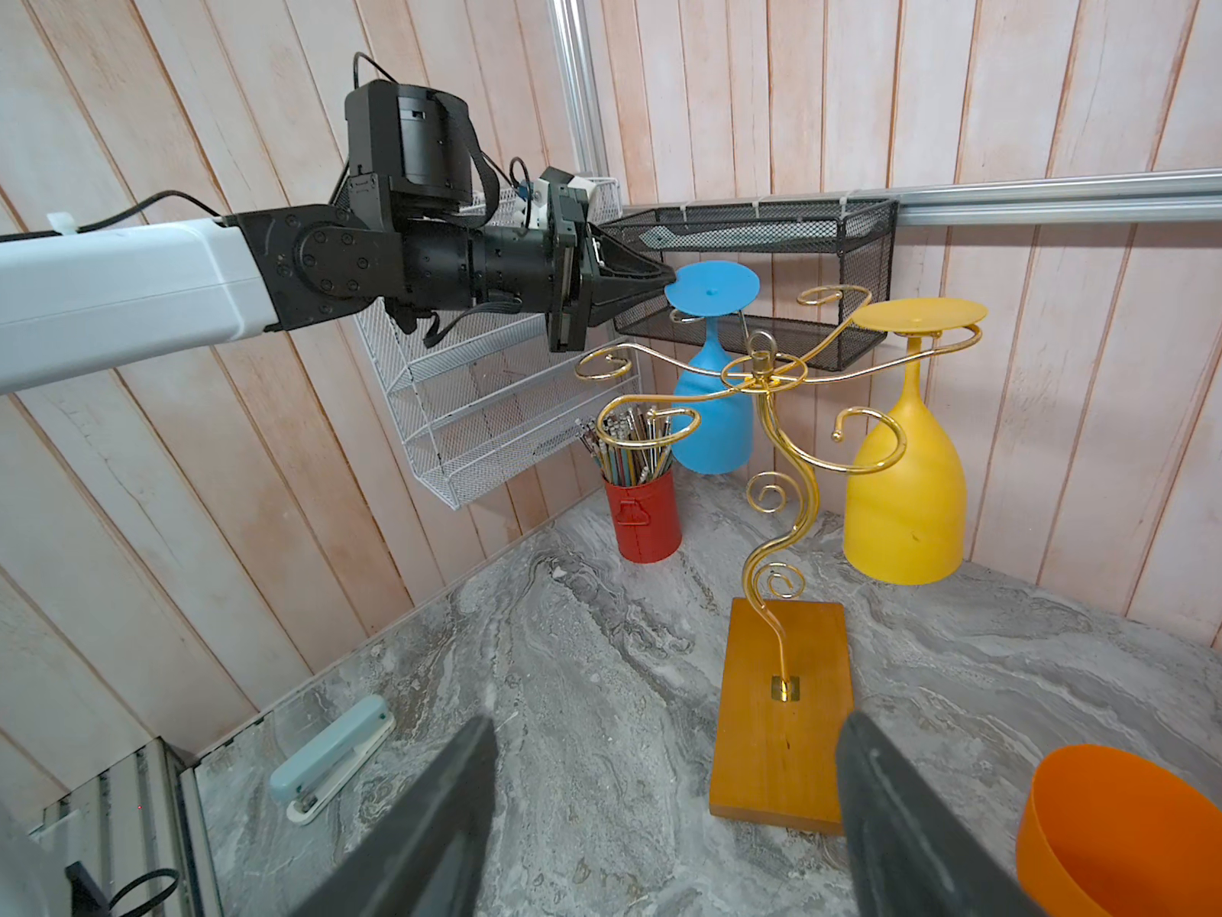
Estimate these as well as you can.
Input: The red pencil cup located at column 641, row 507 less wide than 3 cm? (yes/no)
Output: no
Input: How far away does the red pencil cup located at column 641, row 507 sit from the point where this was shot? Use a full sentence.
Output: Along the camera's viewing axis, the red pencil cup located at column 641, row 507 is 64.6 cm out.
